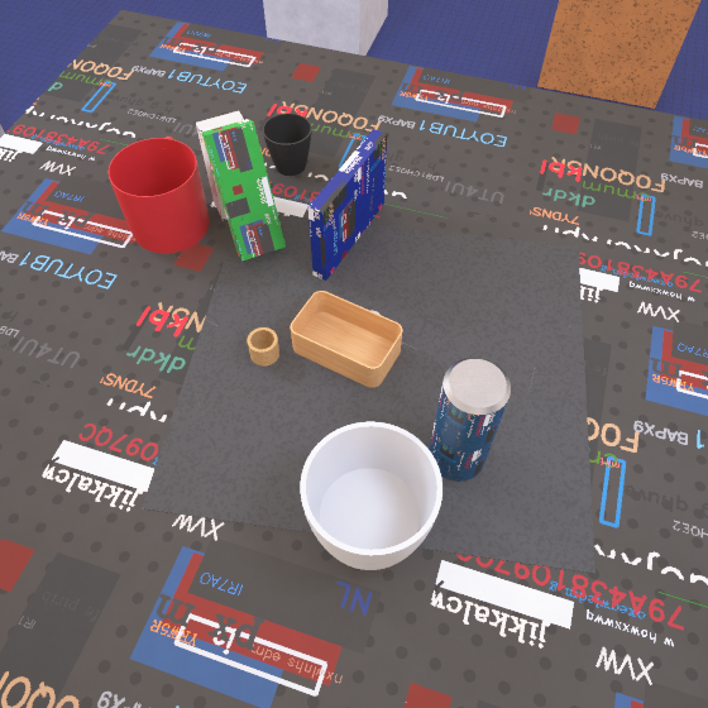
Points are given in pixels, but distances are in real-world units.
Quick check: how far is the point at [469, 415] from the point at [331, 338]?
23.4 centimetres
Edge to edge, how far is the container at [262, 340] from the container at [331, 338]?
1.4 centimetres
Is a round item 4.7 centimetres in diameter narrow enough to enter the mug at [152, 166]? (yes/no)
yes
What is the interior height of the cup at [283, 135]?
5.5 centimetres
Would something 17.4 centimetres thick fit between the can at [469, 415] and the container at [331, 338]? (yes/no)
no
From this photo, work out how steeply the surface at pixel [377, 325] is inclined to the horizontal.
90 degrees
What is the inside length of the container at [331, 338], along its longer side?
10.0 centimetres
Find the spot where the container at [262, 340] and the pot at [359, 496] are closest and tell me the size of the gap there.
13.7 centimetres
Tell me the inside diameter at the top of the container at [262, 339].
2.4 centimetres
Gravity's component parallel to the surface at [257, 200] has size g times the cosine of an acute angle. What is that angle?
27 degrees
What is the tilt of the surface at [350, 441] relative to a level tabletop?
85 degrees
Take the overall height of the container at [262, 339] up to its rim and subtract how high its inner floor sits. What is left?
2.1 centimetres
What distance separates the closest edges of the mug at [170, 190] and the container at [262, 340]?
16.3 centimetres
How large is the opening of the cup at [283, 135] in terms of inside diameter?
5.6 centimetres
